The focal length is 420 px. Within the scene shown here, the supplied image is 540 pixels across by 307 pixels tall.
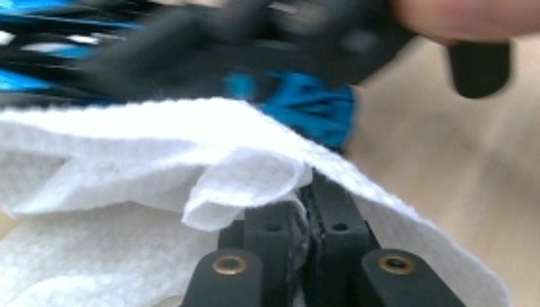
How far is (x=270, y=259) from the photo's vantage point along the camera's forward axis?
0.240 ft

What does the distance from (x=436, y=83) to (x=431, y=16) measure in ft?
0.448

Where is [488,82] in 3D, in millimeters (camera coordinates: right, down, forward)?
(83, -27, 163)

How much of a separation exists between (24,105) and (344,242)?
0.333 feet

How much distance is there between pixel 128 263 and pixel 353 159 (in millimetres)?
102

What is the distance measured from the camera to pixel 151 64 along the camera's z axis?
9.8 centimetres

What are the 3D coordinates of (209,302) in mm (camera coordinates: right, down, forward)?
(-8, 21, 57)

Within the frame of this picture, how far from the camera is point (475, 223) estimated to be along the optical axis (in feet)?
0.550

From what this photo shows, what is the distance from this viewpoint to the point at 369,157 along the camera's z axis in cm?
17.3

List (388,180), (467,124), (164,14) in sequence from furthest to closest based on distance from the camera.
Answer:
1. (467,124)
2. (388,180)
3. (164,14)

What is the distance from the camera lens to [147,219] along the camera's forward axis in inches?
4.15

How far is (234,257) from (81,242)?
0.054m

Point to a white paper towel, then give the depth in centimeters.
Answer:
(80, 172), 9.0 centimeters

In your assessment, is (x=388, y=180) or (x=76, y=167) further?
(x=388, y=180)

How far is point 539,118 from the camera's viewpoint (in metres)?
0.213

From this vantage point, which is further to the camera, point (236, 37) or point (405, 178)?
point (405, 178)

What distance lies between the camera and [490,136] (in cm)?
19.8

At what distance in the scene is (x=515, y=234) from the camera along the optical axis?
0.169 m
